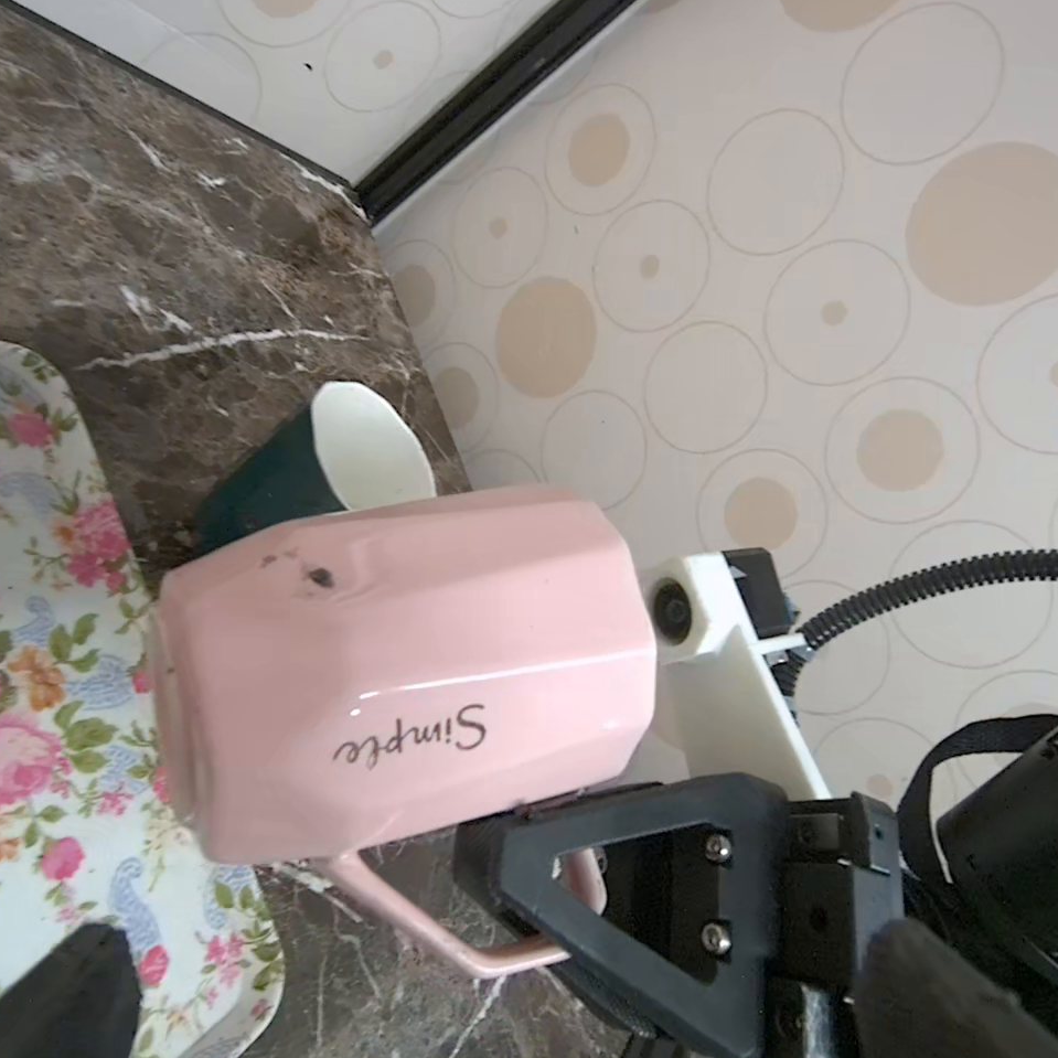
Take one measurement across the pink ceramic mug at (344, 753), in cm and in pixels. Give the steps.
Physical span ≈ 11.1 cm
Opposite edges: (167, 779), (652, 710)
Span in the image = √((652 − 167)² + (779 − 710)²) = 490 px
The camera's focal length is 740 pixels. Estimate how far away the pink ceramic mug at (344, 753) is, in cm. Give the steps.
Depth = focal length × physical span ÷ span in the image = 740 × 11.1 ÷ 490 = 16.8 cm
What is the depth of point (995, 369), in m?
0.54
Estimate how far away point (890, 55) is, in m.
0.55
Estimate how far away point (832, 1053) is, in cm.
17.9
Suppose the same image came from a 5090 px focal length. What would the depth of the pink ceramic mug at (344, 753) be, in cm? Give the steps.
Depth = focal length × physical span ÷ span in the image = 5090 × 11.1 ÷ 490 = 115.3 cm
